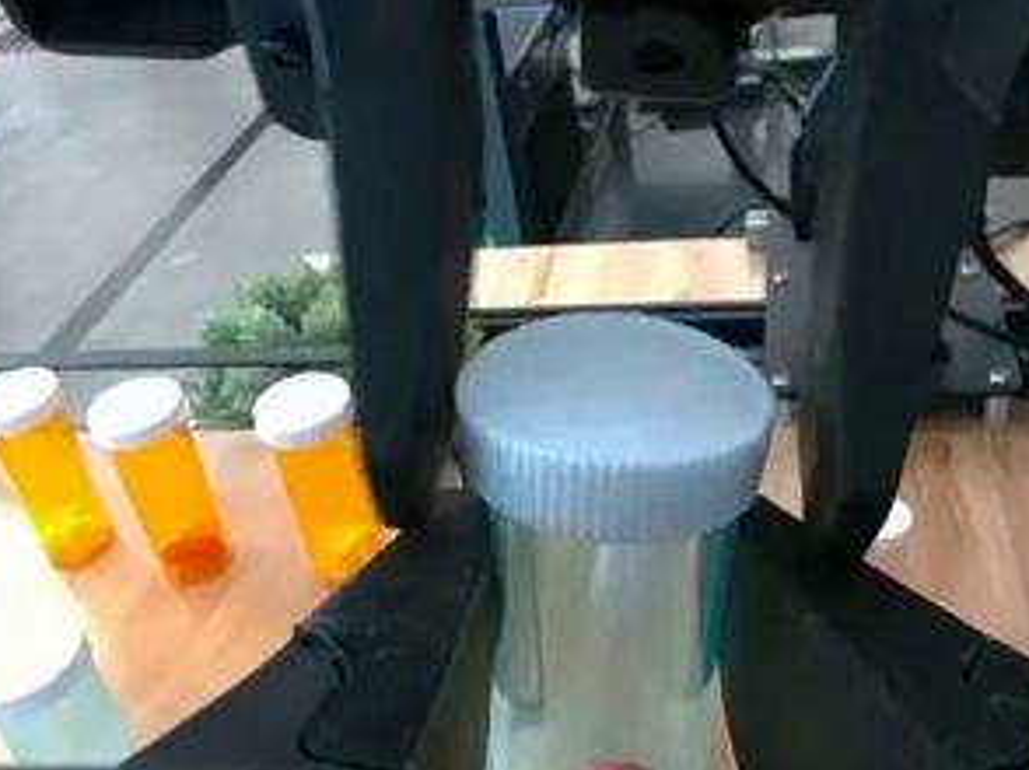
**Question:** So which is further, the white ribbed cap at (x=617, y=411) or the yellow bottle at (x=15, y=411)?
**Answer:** The yellow bottle

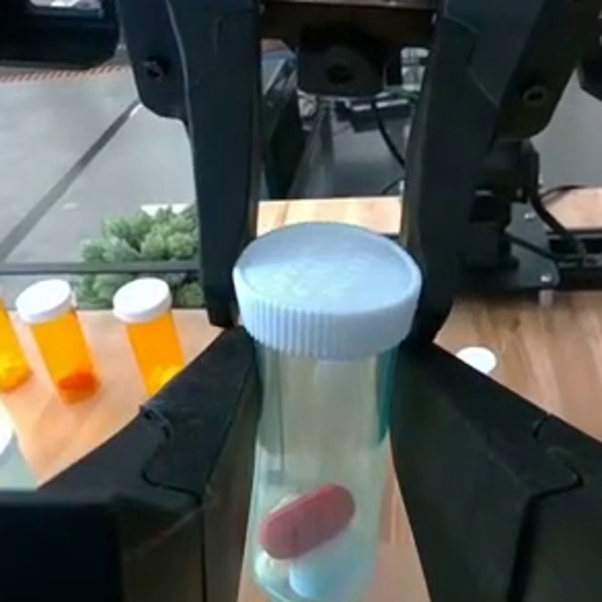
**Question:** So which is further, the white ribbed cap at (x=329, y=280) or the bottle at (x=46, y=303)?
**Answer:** The bottle

